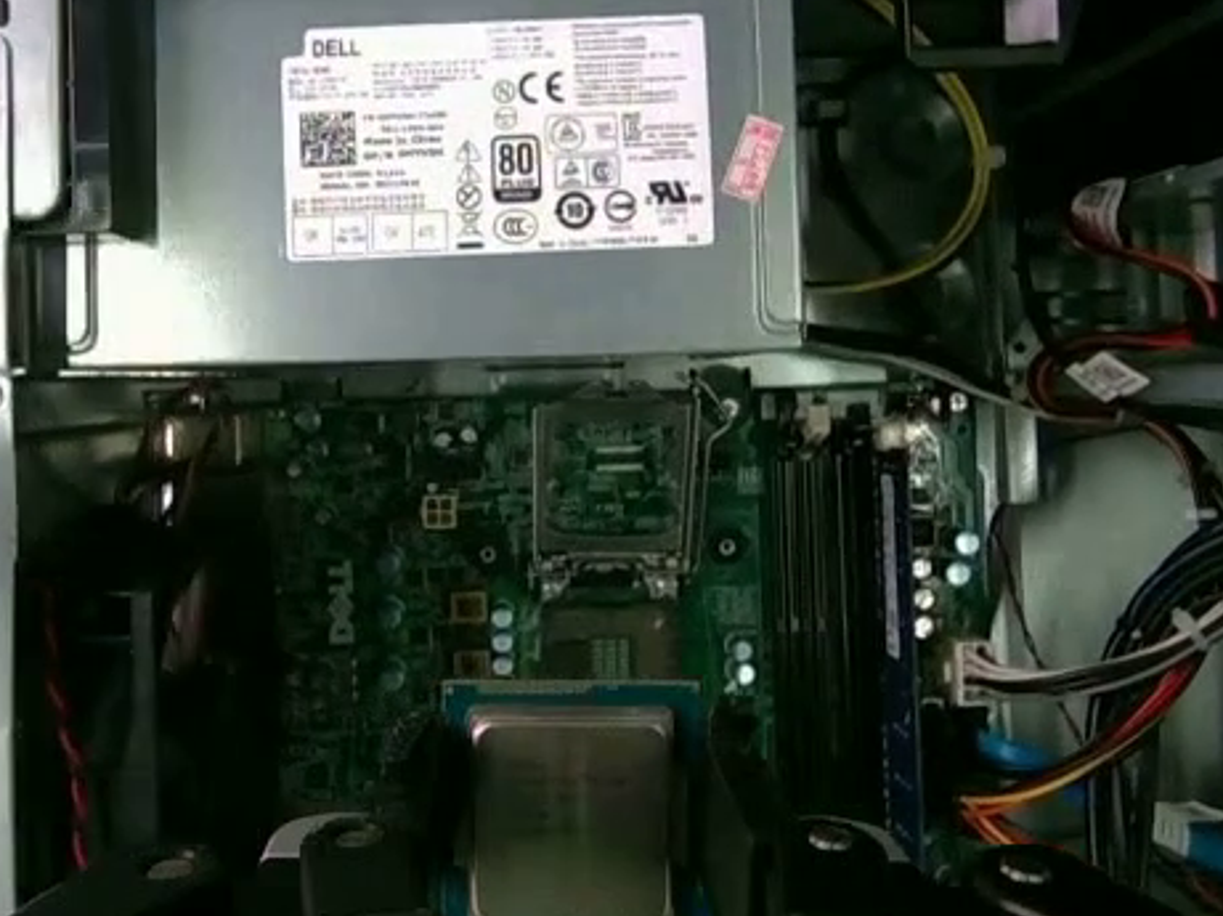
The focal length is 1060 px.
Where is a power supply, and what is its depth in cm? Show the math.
Position in the image: (462, 136)
Edge pixels: (157, 151), (743, 134)
Size in the image = sqrt((743 - 157)**2 + (151 - 134)**2) = 586 px
True size ~ 10.7 cm
Distance from the camera = focal length * true size / size in the image = 1060 * 10.7 / 586 = 19.4 cm
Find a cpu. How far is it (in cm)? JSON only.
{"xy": [571, 797], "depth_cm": 15.1}
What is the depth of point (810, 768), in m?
0.324
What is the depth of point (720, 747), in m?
0.139
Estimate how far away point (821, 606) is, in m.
0.322
